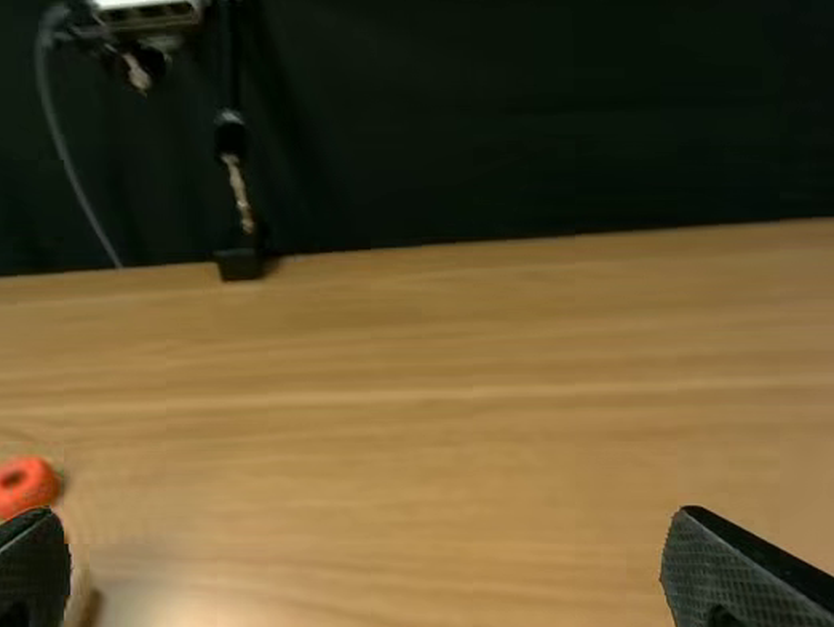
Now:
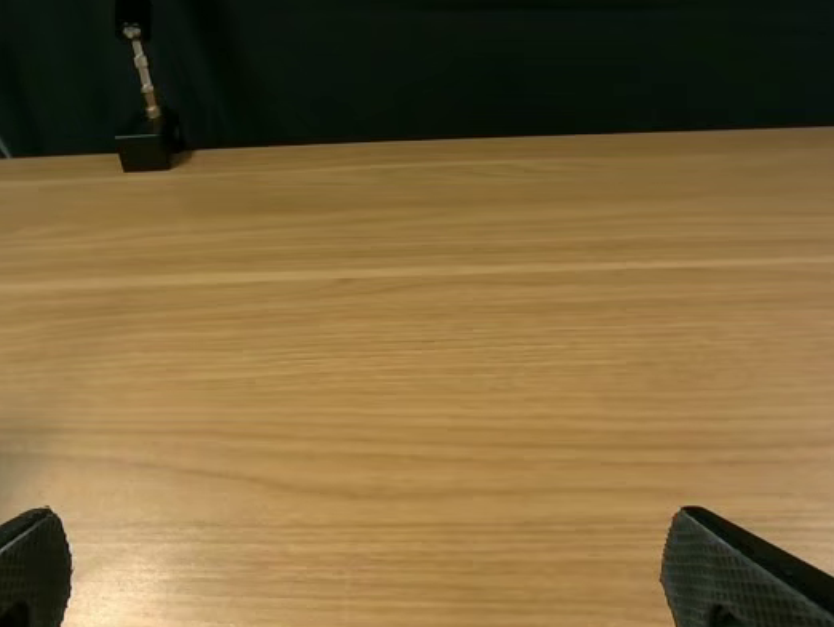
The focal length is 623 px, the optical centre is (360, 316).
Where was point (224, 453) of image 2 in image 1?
[331, 586]
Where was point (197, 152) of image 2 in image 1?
[285, 259]
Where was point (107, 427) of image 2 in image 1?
[225, 556]
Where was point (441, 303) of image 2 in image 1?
[526, 426]
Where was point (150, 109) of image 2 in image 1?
[246, 224]
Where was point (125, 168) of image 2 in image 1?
[223, 279]
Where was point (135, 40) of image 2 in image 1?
[231, 165]
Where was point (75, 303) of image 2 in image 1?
[188, 424]
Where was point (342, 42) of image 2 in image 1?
[418, 149]
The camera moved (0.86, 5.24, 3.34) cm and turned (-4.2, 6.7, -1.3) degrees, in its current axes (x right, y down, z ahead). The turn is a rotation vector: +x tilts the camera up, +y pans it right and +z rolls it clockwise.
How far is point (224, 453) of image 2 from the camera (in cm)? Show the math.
Same point in image 1: (331, 586)
Lens distortion: small
With the camera's turn undone = (331, 586) rotated by (4.2, -6.7, 1.3) degrees = (254, 535)
Disparity in y = 535 - 453 = 82 px
Pixels from centre = 535 - 316 = 219 px
Depth = (focal length × move down - pixels from centre × move ahead) / disparity = (623 × 5.24 - 219 × 3.34) / 82 = (3264.52 - 731.46) / 82 = 2533.06 / 82 = 30.9 cm
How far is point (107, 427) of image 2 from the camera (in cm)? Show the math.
Same point in image 1: (225, 556)
Lens distortion: small
With the camera's turn undone = (225, 556) rotated by (4.2, -6.7, 1.3) degrees = (146, 508)
Disparity in y = 508 - 427 = 81 px
Pixels from centre = 508 - 316 = 192 px
Depth = (focal length × move down - pixels from centre × move ahead) / disparity = (623 × 5.24 - 192 × 3.34) / 81 = (3264.52 - 641.28) / 81 = 2623.24 / 81 = 32.4 cm
